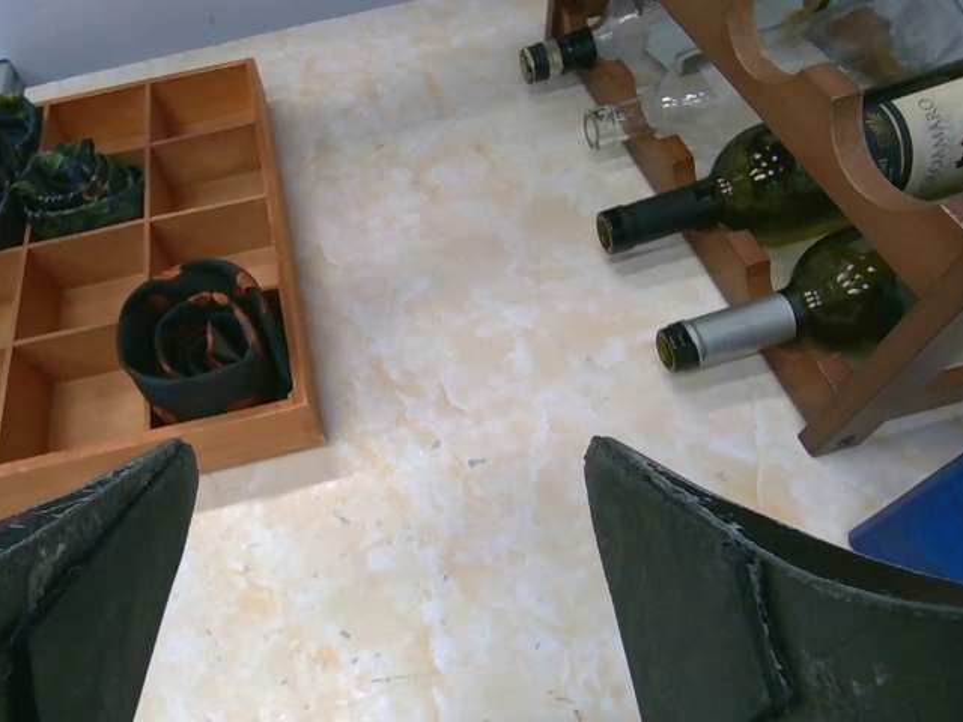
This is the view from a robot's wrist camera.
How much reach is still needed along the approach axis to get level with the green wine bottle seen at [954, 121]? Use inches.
The fingertips would come level with the green wine bottle seen at [954, 121] after a forward move of 10.5 in.
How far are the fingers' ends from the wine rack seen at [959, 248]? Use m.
The Euclidean distance from the gripper fingertips to the wine rack seen at [959, 248] is 0.244 m.
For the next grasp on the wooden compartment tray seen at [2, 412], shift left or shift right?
To center on the wooden compartment tray seen at [2, 412], the arm must translate left.
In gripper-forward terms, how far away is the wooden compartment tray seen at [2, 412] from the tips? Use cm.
The gripper's remaining advance to be level with the wooden compartment tray seen at [2, 412] is 13.4 cm.
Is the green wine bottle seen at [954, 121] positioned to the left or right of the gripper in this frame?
With respect to the fingers, the green wine bottle seen at [954, 121] is located on the right.
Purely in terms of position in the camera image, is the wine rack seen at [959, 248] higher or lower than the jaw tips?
In the camera image, the wine rack seen at [959, 248] appears higher than the jaw tips.
